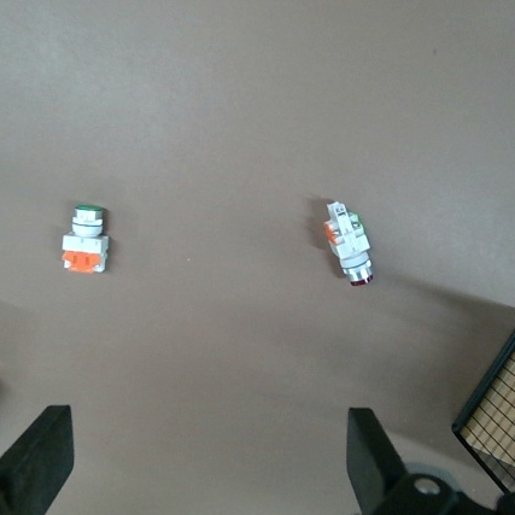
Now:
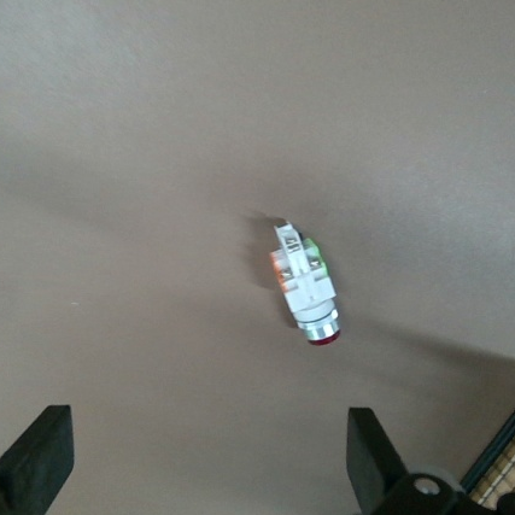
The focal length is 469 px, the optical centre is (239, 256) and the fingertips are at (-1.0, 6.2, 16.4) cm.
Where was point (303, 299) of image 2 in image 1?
[347, 250]
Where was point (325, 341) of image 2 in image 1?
[361, 282]
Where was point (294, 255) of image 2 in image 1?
[342, 219]
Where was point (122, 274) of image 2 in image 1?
[221, 238]
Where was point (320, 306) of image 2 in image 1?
[358, 257]
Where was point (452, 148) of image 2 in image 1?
[448, 151]
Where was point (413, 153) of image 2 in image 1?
[420, 154]
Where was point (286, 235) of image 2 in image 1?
[336, 207]
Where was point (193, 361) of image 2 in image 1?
[268, 301]
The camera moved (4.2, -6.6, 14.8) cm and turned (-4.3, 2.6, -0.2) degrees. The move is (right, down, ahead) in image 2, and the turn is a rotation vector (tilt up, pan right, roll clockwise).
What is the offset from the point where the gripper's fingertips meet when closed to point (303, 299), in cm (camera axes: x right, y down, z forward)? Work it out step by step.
Same point in image 1: (347, 250)
Lens distortion: small
With the camera's turn undone = (347, 250) rotated by (4.3, -2.6, 0.2) degrees = (325, 215)
Shift in y = 215 - 299 = -84 px
Pixels from centre = 215 - 256 = -41 px
Depth = (focal length · move down - pixels from centre · move ahead) / shift = (469 · (-6.6) - (-41) · 14.8) / (-84) = (-3095.4 - (-606.8)) / (-84) = -2488.6 / (-84) = 29.6 cm
Right of the camera = (x - centre x) · depth / focal length = (303 - 239) · 29.6 / 469 = 4.0 cm
Down from the camera = (y - centre y) · depth / focal length = (299 - 256) · 29.6 / 469 = 2.7 cm
From the fingertips = (right, down, depth) - fingertips = (4.0, 2.7, 29.6) - (-1.0, 6.2, 16.4) = (5.0, -3.5, 13.2) cm
If I closed now, would that point be between the fingertips? no
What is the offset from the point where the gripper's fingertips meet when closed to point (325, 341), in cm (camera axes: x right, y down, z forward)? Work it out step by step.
Same point in image 1: (361, 282)
Lens distortion: small
With the camera's turn undone = (361, 282) rotated by (4.3, -2.6, 0.2) degrees = (338, 247)
Shift in y = 247 - 341 = -94 px
Pixels from centre = 247 - 256 = -9 px
Depth = (focal length · move down - pixels from centre · move ahead) / shift = (469 · (-6.6) - (-9) · 14.8) / (-94) = (-3095.4 - (-133.2)) / (-94) = -2962.2 / (-94) = 31.5 cm
Right of the camera = (x - centre x) · depth / focal length = (325 - 239) · 31.5 / 469 = 5.8 cm
Down from the camera = (y - centre y) · depth / focal length = (341 - 256) · 31.5 / 469 = 5.7 cm
From the fingertips = (right, down, depth) - fingertips = (5.8, 5.7, 31.5) - (-1.0, 6.2, 16.4) = (6.8, -0.5, 15.1) cm
If I closed now, would that point be between the fingertips? no
